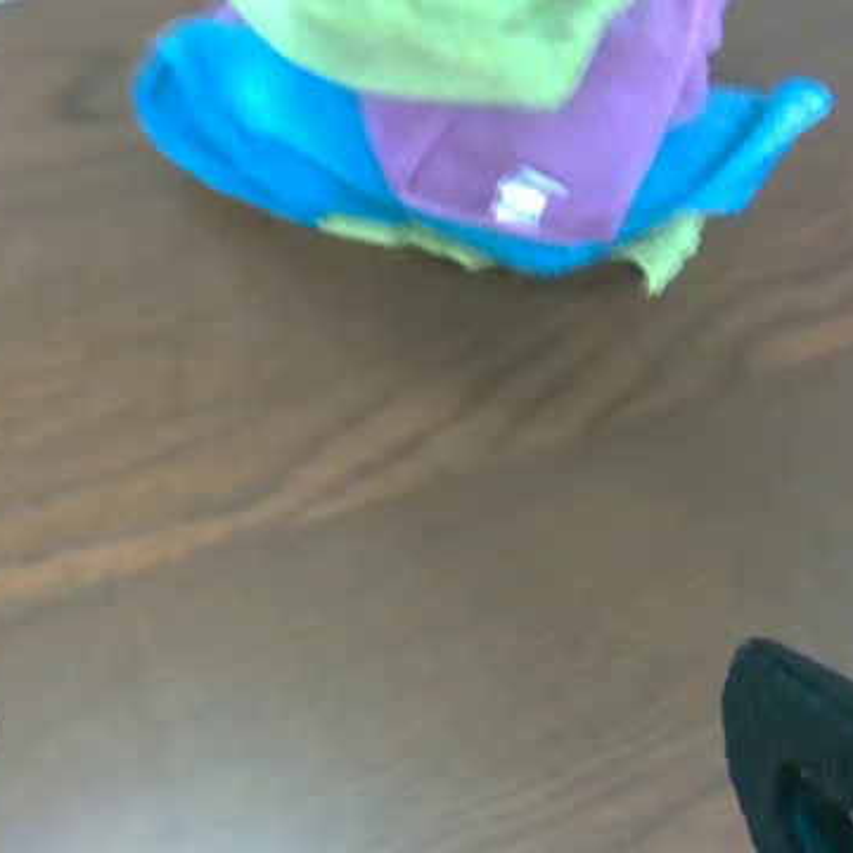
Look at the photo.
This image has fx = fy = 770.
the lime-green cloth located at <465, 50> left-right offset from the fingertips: 4.8 centimetres to the right
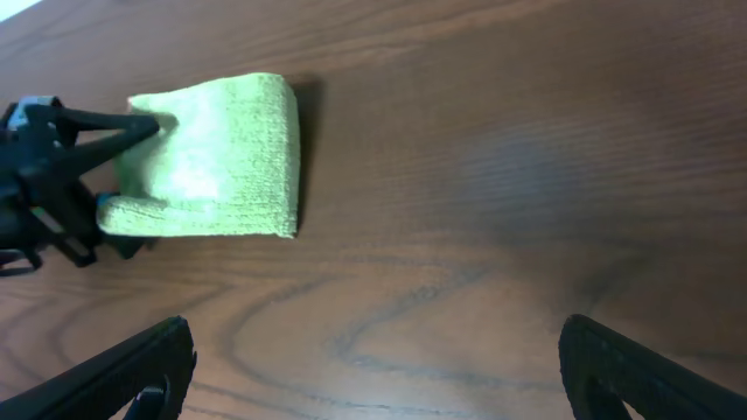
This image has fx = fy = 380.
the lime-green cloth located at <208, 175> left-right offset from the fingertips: 12.3 centimetres to the left
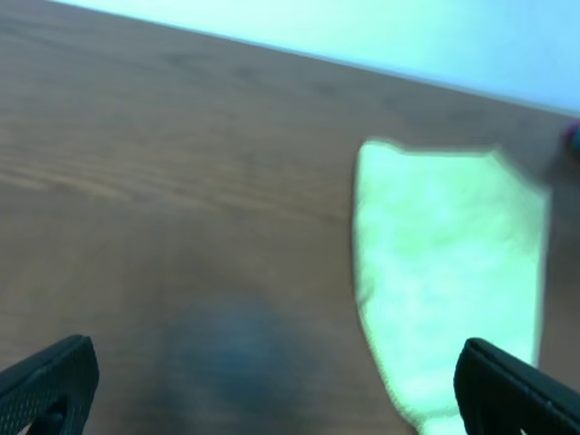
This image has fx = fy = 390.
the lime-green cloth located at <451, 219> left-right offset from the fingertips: 18.2 centimetres to the right
